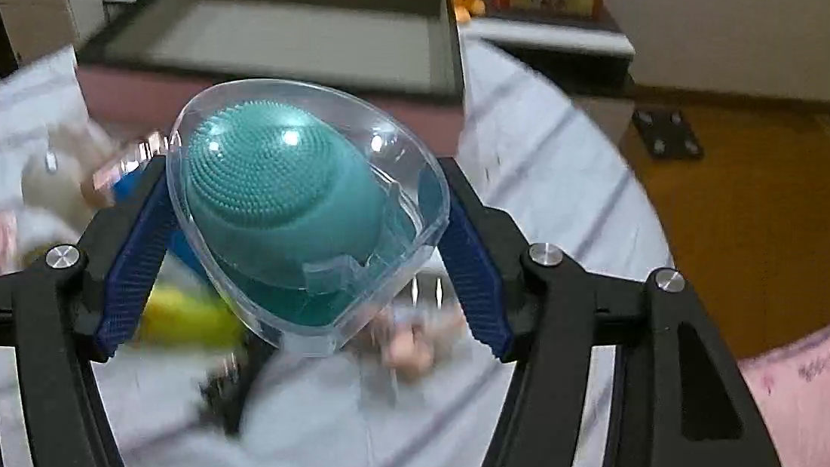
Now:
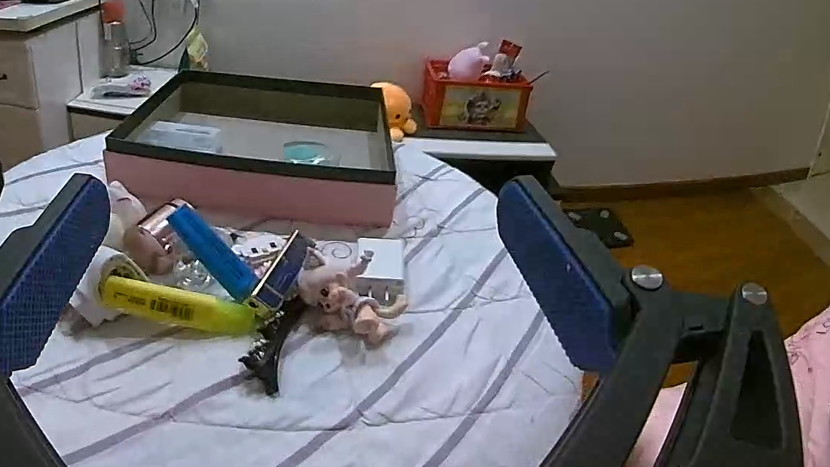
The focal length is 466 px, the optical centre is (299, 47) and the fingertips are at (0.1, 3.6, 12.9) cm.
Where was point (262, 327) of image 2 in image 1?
[246, 337]
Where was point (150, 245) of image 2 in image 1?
[108, 204]
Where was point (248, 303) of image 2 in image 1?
[228, 298]
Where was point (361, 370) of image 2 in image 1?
[384, 417]
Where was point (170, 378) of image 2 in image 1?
[114, 406]
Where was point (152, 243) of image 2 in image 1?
[110, 201]
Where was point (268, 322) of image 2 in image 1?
[252, 332]
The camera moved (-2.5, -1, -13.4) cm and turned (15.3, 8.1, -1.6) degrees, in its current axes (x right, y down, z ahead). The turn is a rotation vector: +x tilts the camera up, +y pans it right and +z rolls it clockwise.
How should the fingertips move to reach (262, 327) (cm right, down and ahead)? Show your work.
Match in image 1: (246, 337)
Lens distortion: noticeable, but triangulation still works here
With the camera's turn undone = (246, 337) rotated by (-15.3, -8.1, 1.6) degrees = (142, 562)
Shift in y = 562 − 327 = 235 px
Pixels from centre = 562 − 47 = 515 px
Depth = (focal length × move down − pixels from centre × move ahead) / shift = (466 × (-1) − 515 × (-13.4)) / 235 = (-466 − (-6901)) / 235 = 6435 / 235 = 27.4 cm
Right of the camera ≈ -2.5 cm
Down from the camera ≈ 18.9 cm
From the fingertips = (right, down, depth) − fingertips = (-2.5, 18.9, 27.4) − (0.1, 3.6, 12.9) = (-2.6, 15.3, 14.5) cm
Would the fingertips close on that exact spot? no
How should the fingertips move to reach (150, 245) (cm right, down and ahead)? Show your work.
Match in image 1: (108, 204)
Lens distortion: noticeable, but triangulation still works here
With the camera's turn undone = (108, 204) rotated by (-15.3, -8.1, 1.6) degrees = (-18, 373)
Shift in x = -18 − 150 = -168 px
Pixels from centre = -18 − 299 = -317 px
Depth = (focal length × move right − pixels from centre × move ahead) / shift = (466 × (-2.5) − (-317) × (-13.4)) / (-168) = (-1165 − 4247.8) / (-168) = -5412.8 / (-168) = 32.2 cm
Right of the camera ≈ -11.5 cm
Down from the camera ≈ 15.2 cm
From the fingertips = (right, down, depth) − fingertips = (-11.5, 15.2, 32.2) − (0.1, 3.6, 12.9) = (-11.6, 11.6, 19.3) cm
Would the fingertips close on that exact spot? no
